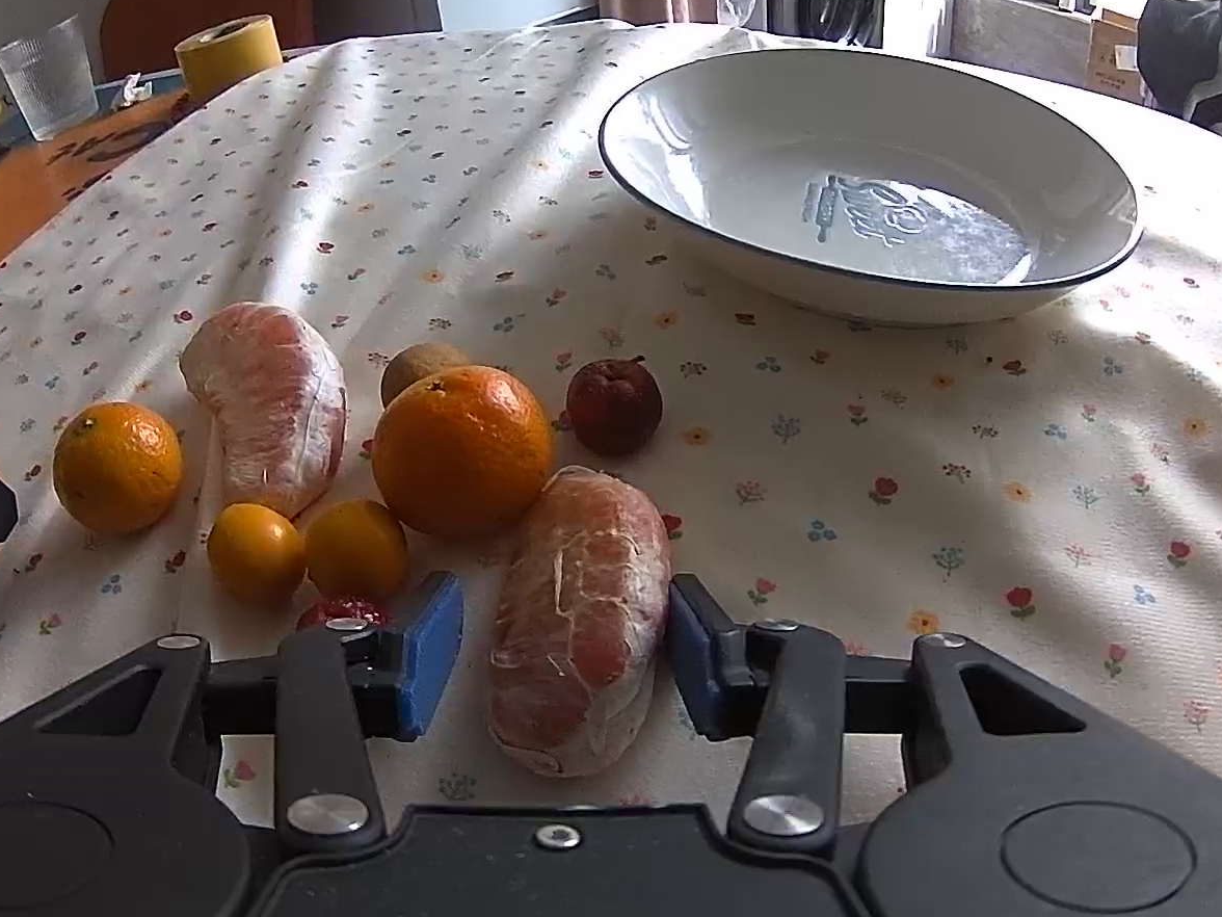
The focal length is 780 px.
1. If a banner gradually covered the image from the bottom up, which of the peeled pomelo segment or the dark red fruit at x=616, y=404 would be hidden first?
The peeled pomelo segment.
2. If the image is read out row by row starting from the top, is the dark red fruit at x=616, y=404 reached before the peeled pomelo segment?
Yes.
